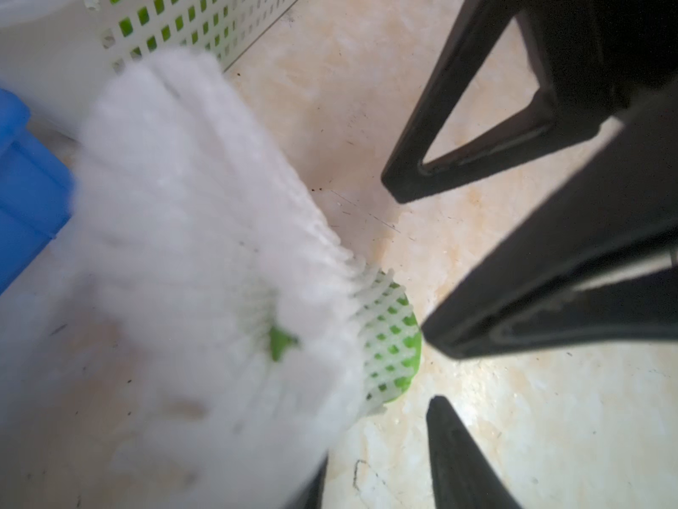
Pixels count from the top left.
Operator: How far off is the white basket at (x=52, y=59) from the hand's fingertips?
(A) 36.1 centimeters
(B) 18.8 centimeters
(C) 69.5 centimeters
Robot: (B)
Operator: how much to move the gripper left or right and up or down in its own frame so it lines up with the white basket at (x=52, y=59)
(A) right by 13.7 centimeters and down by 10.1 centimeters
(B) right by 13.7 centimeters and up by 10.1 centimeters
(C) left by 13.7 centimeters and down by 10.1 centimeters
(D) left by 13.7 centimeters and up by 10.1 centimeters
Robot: (D)
